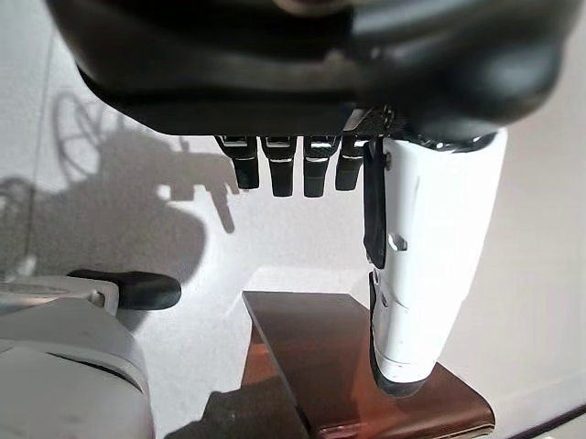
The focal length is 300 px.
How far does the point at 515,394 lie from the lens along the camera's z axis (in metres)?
1.03

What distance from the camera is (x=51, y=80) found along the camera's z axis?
50.7 cm

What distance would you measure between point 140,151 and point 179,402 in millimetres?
500

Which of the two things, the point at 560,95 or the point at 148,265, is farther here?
the point at 560,95

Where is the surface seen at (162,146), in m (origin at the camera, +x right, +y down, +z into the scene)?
(-0.267, -0.130, 0.573)

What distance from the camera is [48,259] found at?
1.663 ft

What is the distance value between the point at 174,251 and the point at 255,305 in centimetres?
19.1

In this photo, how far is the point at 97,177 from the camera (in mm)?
537

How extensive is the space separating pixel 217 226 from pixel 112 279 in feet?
0.68

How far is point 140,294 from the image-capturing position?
54.1 cm

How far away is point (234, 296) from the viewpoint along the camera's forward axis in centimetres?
63.0

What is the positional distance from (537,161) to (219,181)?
41.63 inches

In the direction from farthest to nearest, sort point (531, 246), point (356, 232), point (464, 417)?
point (531, 246) → point (356, 232) → point (464, 417)

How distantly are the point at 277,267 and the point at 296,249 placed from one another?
0.191ft

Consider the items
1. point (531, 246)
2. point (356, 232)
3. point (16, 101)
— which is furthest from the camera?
point (531, 246)

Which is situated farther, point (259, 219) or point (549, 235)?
point (549, 235)

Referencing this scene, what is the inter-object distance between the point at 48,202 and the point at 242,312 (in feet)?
1.33

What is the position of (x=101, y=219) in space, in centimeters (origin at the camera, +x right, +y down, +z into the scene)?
(-36.1, 0.8, 53.8)

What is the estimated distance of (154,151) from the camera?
56.8 centimetres

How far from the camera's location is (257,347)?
65.3cm

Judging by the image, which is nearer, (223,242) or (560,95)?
(223,242)

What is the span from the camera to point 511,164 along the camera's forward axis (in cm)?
96.1

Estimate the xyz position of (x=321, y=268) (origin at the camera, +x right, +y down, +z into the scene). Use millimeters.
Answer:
(48, 127, 701)
